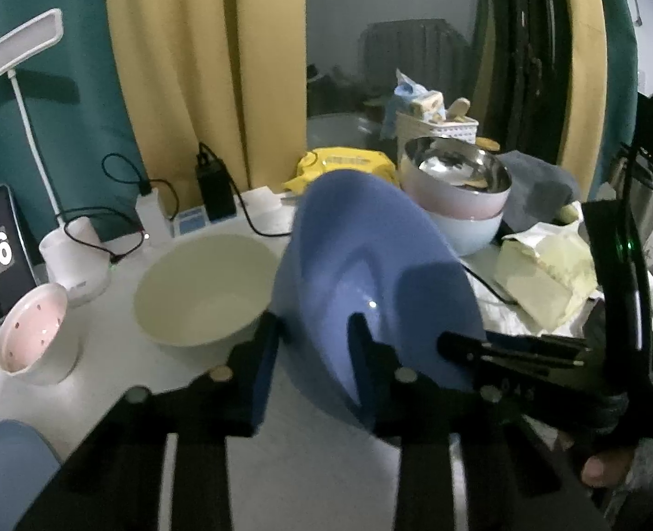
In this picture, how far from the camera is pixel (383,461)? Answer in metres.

0.151 m

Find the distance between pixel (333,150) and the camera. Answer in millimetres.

365 mm

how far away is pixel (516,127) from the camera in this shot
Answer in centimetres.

70.9 cm

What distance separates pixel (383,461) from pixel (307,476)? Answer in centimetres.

4.9 cm

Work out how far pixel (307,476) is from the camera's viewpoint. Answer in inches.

5.7 in

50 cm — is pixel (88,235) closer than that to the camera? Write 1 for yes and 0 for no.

1

